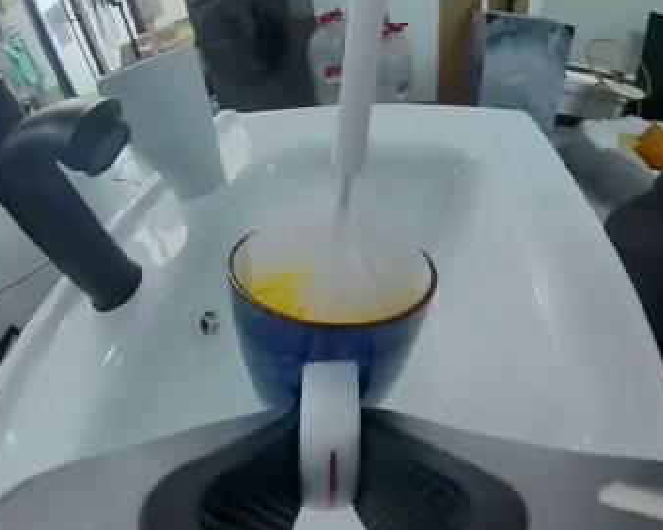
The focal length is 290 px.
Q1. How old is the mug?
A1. I can't tell the mug's age from a photo.

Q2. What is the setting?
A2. It's a white sink basin in a cluttered indoor room.

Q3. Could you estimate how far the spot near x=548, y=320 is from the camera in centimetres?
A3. 14.2

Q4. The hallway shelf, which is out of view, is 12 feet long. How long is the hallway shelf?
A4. 12 feet

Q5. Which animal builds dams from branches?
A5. Beavers build dams from branches and mud.

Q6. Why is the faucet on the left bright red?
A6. The faucet on the left isn't red; it's dark grey or black.

